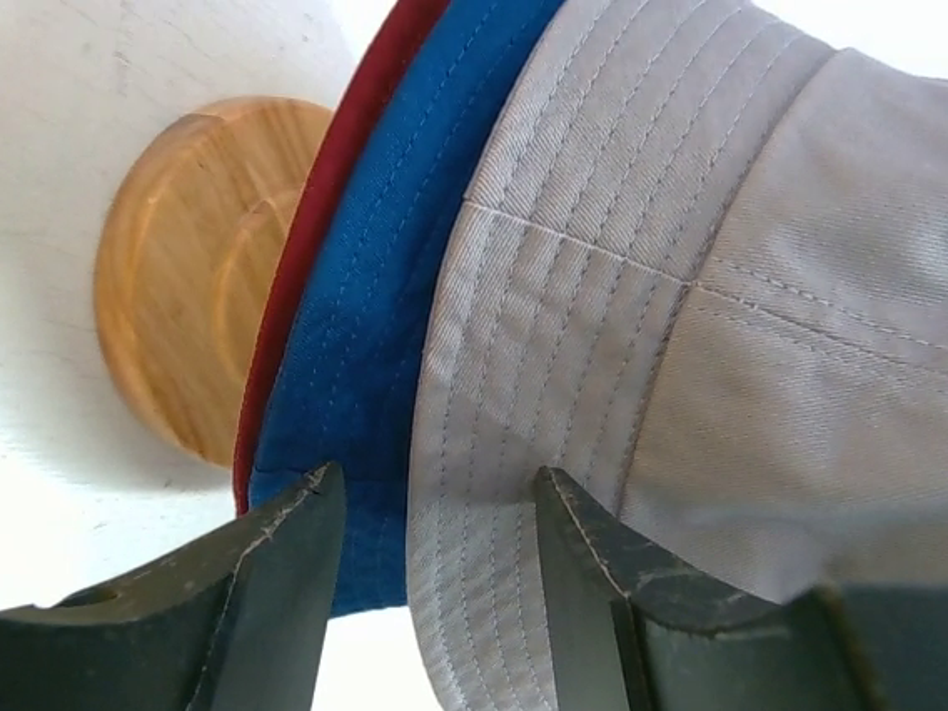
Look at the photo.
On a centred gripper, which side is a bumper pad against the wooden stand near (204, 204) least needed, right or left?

Right

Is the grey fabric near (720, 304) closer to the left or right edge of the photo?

Right

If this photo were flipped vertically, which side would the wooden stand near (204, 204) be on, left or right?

Left

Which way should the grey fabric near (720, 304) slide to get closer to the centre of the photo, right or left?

Left

